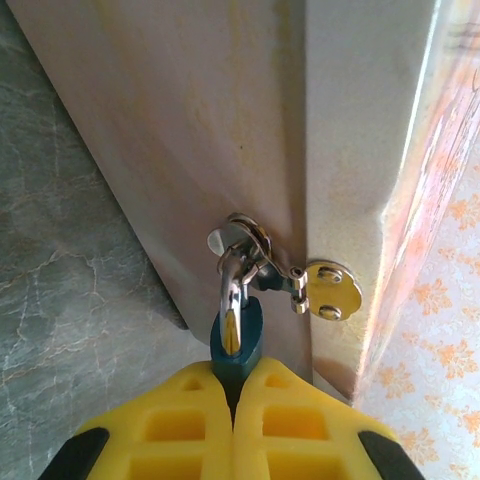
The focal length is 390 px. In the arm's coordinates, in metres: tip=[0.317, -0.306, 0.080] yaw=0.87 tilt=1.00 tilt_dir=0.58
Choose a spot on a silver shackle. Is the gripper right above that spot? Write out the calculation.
Silver shackle: at (230, 289)
Spot straight below the gripper: (57, 278)
Offset right in the picture ≈ 0.004 m
Offset up in the picture ≈ 0.028 m (measured in the arm's xy plane; from this camera angle, the point appears below the landing spot)
Picture right, in the arm's axes = (cos(yaw), sin(yaw)) = (cos(0.87), sin(0.87)) = (0.645, 0.764)
Picture up, in the arm's axes = (-sin(yaw), cos(yaw)) = (-0.764, 0.645)
Move = offset right · picture right + offset up · picture up = 0.004 · (0.645, 0.764) + 0.028 · (-0.764, 0.645) = (-0.019, 0.021) m
Target = tip + move = (0.317, -0.306) + (-0.019, 0.021) = (0.298, -0.285) m
Length of the move = √((-0.019)² + 0.021²) = 0.028 m
Lined up (within 0.02 m)? 0.028 ≥ 0.02, so no
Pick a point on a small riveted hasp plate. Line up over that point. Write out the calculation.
Small riveted hasp plate: at (330, 289)
Spot straight below the gripper: (57, 278)
Offset right in the picture ≈ 0.016 m
Offset up in the picture ≈ 0.028 m (measured in the arm's xy plane; from this camera angle, the point appears below the landing spot)
Picture right, in the arm's axes = (cos(yaw), sin(yaw)) = (cos(0.87), sin(0.87)) = (0.645, 0.764)
Picture up, in the arm's axes = (-sin(yaw), cos(yaw)) = (-0.764, 0.645)
Move = offset right · picture right + offset up · picture up = 0.016 · (0.645, 0.764) + 0.028 · (-0.764, 0.645) = (-0.011, 0.030) m
Target = tip + move = (0.317, -0.306) + (-0.011, 0.030) = (0.306, -0.276) m
Length of the move = √((-0.011)² + 0.030²) = 0.032 m
Lined up before moving (within 0.02 m)? 0.032 ≥ 0.02, so no
